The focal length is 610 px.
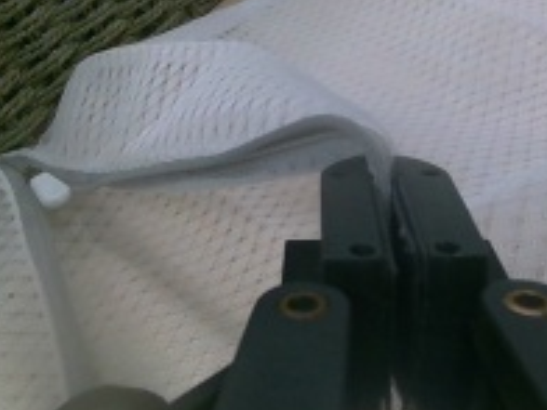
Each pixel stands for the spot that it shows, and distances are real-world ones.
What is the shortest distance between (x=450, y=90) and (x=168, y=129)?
11.4 centimetres

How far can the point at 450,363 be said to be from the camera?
0.261 ft

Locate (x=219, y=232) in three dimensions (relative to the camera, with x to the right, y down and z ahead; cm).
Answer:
(-1.7, 0.9, 20.1)

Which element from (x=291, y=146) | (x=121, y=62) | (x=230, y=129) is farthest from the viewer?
(x=121, y=62)

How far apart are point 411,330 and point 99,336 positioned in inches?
5.40

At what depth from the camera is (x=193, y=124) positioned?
0.695 ft

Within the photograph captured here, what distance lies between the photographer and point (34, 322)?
19.9 centimetres

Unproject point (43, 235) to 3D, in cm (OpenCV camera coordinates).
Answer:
(-7.9, 1.0, 21.8)

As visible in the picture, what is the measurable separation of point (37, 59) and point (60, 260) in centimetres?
9.2

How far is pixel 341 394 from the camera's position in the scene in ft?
0.190

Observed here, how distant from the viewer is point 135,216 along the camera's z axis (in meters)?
0.216

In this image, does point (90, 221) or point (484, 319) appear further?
point (90, 221)

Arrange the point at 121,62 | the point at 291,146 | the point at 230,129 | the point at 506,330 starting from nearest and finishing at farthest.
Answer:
the point at 506,330 → the point at 291,146 → the point at 230,129 → the point at 121,62

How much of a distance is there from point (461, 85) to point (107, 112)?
0.467 ft

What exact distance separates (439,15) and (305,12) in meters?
0.063

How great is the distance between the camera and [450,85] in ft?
0.802

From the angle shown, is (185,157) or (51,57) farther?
(51,57)

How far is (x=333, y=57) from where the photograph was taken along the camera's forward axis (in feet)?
0.876

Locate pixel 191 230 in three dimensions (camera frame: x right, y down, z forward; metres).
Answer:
(-0.027, 0.008, 0.205)

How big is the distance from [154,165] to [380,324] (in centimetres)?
14.7

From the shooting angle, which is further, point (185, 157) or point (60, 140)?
point (60, 140)

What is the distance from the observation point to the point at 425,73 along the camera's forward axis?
0.252 metres

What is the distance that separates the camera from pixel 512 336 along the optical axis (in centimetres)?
6.4
